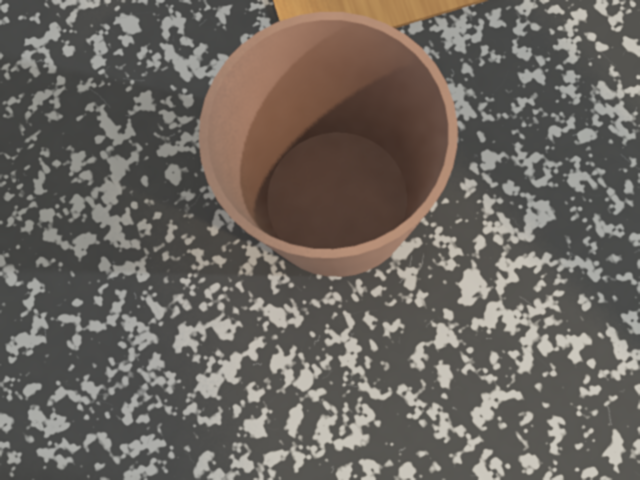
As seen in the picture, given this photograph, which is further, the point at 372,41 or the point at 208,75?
the point at 208,75

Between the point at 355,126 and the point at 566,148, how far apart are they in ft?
0.279

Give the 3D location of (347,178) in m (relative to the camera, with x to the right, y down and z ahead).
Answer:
(0.011, -0.024, 0.556)

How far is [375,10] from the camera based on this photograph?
1.884 feet

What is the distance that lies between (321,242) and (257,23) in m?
0.098

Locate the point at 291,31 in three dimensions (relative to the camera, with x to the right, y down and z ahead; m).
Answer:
(-0.010, -0.073, 0.487)

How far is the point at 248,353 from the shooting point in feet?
1.787

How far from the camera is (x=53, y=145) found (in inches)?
22.43

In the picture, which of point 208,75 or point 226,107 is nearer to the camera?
point 226,107

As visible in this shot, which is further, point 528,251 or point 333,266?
point 528,251

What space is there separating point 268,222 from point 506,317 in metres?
0.100

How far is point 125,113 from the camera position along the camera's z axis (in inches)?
22.50

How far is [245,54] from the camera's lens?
1.585ft

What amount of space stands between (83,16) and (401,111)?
0.150 meters

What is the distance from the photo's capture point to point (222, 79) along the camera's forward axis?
1.575 ft

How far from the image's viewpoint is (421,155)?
1.703 ft

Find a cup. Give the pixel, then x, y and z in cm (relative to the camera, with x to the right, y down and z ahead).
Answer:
[328,139], at (0.3, -4.0, 56.0)

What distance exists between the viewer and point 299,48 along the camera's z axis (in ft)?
1.634
